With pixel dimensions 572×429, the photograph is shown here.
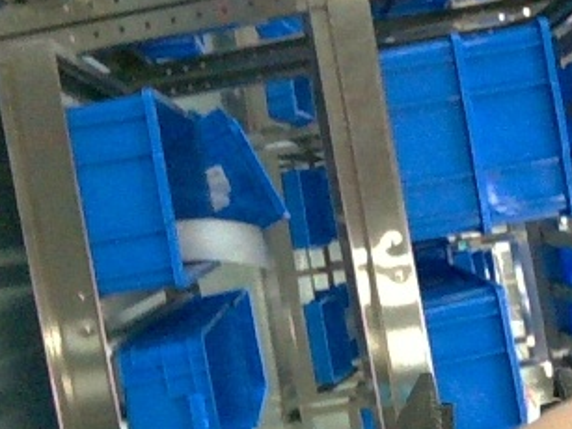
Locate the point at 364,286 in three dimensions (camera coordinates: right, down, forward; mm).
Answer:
(132, 120, 1259)

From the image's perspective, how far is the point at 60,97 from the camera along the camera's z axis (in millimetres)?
1357

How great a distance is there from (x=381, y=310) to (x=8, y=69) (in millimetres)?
748

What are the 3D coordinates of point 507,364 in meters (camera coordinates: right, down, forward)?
(0.387, 0.265, 1.272)

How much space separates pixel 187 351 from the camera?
1454 mm

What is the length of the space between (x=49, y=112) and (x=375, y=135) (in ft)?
1.822

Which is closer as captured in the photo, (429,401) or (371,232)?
(429,401)

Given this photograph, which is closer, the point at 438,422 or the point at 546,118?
the point at 438,422

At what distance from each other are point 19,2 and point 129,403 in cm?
77.7

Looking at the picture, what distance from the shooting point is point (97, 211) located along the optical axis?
4.518ft

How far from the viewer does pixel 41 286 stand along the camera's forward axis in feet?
4.338

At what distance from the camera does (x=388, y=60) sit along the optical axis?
130.3 cm

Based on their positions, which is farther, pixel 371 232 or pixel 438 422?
pixel 371 232

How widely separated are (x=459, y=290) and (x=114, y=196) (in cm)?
62.9

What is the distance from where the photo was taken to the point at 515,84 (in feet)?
4.213

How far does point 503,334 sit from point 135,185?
0.697 meters

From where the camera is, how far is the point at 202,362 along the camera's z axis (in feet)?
4.746

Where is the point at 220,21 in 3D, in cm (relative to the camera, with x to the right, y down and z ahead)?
(-11.9, -36.6, 145.7)

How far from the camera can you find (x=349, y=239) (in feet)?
4.130

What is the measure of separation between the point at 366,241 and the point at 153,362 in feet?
1.591

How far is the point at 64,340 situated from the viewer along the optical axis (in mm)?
1338
